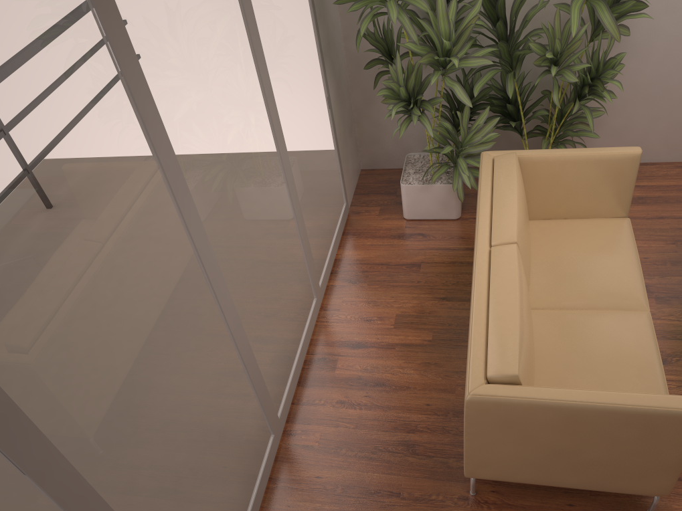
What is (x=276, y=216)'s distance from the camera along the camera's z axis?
3.06 meters

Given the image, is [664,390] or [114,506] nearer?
[114,506]

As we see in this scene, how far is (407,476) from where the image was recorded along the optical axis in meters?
2.87

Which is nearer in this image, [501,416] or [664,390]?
[501,416]

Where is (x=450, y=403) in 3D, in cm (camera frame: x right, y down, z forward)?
(59, 81, 316)

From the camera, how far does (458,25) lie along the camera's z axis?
12.8 ft

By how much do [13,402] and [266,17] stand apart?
2193 millimetres

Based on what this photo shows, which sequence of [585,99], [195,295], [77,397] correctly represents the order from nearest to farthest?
[77,397], [195,295], [585,99]

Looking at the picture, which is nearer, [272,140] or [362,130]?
[272,140]

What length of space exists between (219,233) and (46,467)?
119 cm

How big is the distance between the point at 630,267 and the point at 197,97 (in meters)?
2.35

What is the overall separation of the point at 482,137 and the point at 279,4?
4.99 ft

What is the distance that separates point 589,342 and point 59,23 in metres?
2.50

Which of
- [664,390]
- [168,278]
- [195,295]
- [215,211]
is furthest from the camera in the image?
[664,390]

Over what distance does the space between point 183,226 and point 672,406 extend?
187cm

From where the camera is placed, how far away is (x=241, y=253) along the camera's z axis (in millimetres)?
2633

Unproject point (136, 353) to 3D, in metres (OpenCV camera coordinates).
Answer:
(-0.65, 0.31, 1.84)

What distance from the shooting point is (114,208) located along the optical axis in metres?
1.75

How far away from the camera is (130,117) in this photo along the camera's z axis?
6.01 feet

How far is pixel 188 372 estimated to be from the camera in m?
2.16

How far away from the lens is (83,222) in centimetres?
161

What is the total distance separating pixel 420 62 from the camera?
339 centimetres

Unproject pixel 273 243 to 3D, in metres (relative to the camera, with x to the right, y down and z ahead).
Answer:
(-0.34, -0.06, 3.03)
